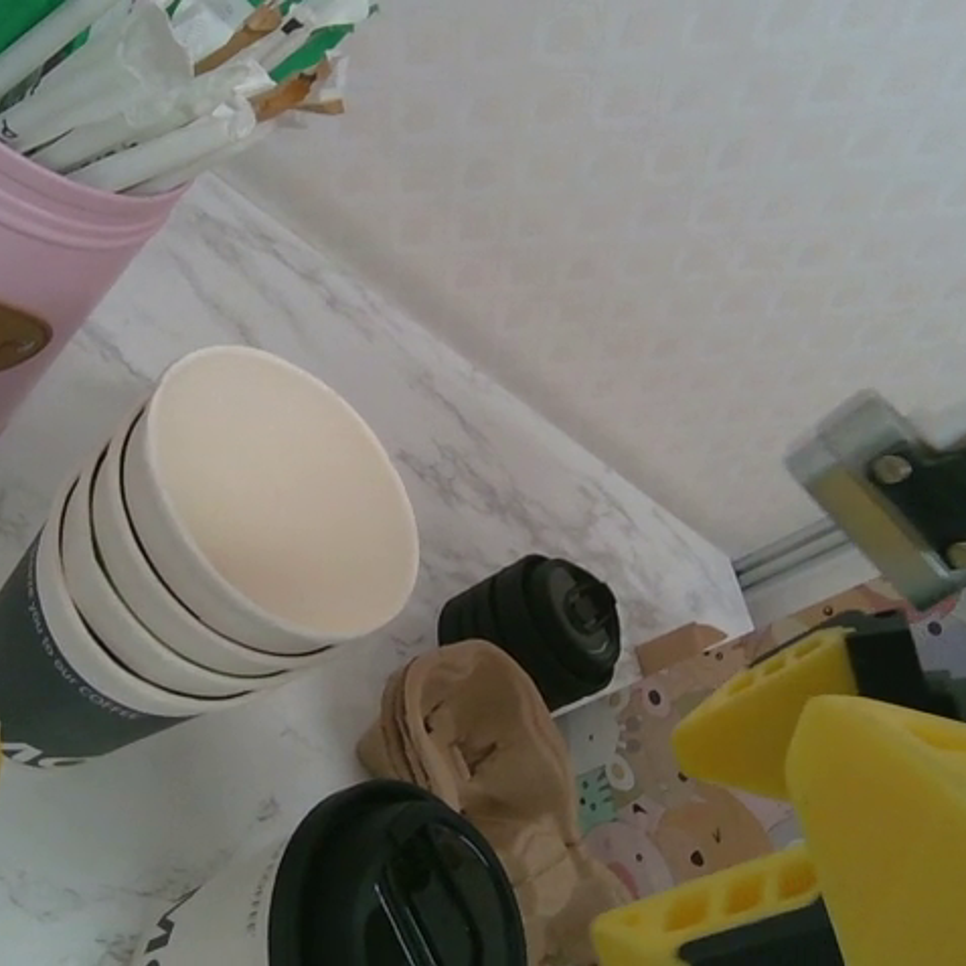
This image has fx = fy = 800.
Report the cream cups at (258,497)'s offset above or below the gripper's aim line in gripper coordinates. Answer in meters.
Down 0.048 meters.

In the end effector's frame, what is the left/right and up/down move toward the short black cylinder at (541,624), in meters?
Right 0.080 meters, down 0.212 meters.

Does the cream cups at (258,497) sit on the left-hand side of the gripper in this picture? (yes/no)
Yes.

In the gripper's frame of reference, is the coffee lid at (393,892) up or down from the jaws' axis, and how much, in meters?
Down 0.124 meters.

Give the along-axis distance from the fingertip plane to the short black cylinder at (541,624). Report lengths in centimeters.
27.7 centimeters.

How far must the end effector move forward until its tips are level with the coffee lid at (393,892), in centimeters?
6.0 centimeters.

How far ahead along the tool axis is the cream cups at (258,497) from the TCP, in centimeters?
13.6 centimeters.

